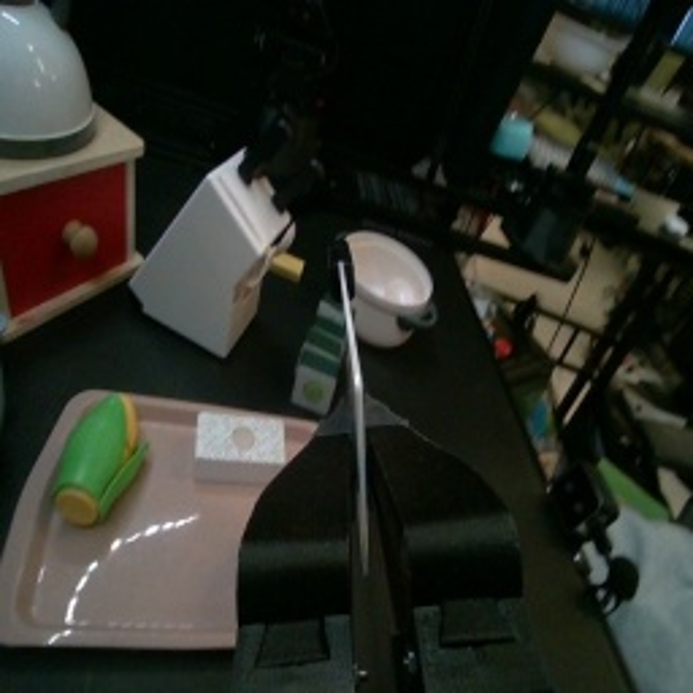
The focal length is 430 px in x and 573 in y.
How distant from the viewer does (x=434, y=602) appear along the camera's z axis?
0.072m

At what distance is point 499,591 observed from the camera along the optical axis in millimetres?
72

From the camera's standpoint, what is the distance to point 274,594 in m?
0.070

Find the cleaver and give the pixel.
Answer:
[361, 407]

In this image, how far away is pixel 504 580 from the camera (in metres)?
0.072
